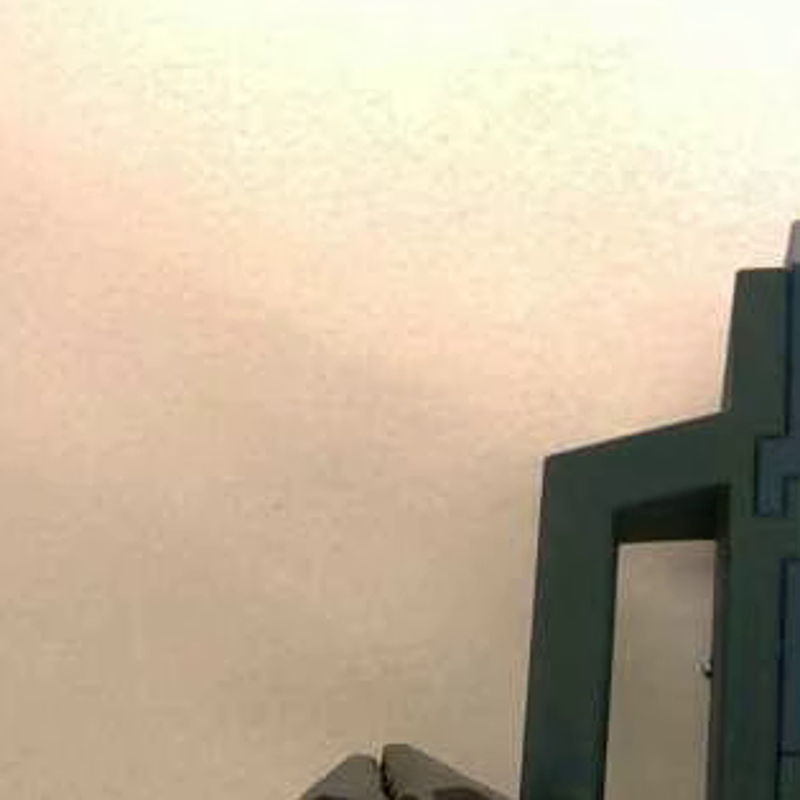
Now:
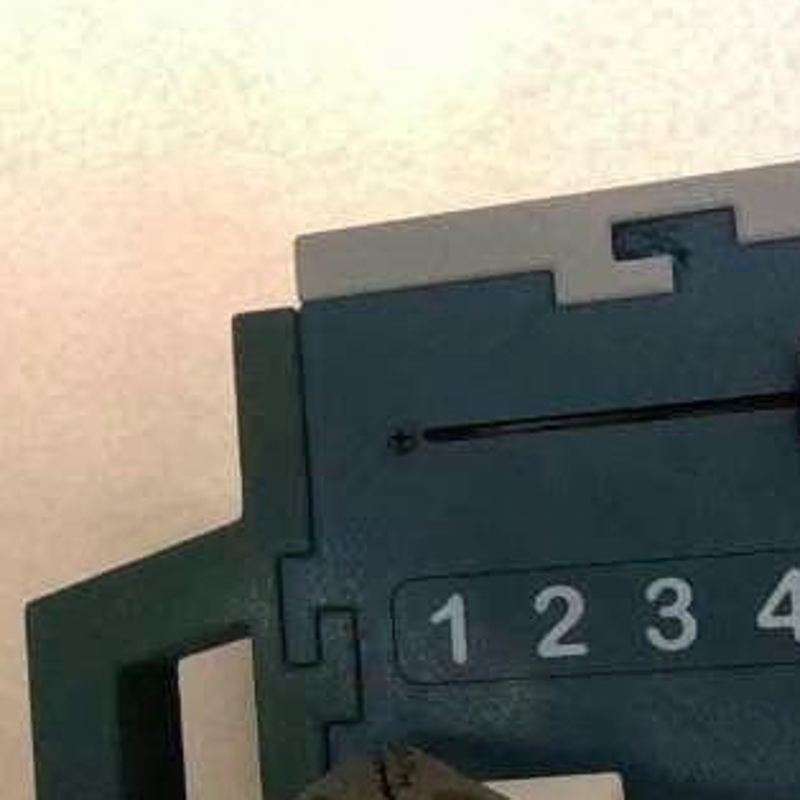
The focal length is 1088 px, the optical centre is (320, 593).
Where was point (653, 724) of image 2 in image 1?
out of view
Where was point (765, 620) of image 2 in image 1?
out of view
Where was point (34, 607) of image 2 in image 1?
[553, 459]
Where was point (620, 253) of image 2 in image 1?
out of view
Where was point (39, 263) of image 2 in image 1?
[473, 287]
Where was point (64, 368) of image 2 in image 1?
[483, 366]
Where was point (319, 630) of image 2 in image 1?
[786, 492]
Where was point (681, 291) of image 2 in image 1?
out of view
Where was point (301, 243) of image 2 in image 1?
[796, 225]
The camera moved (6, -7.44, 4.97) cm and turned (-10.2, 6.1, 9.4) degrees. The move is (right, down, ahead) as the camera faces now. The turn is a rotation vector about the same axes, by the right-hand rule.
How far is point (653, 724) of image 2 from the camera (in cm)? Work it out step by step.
In image 1: out of view, so can't triangulate
Depth ≈ 14.7 cm
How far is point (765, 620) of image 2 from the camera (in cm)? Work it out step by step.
In image 1: out of view, so can't triangulate
Depth ≈ 14.4 cm
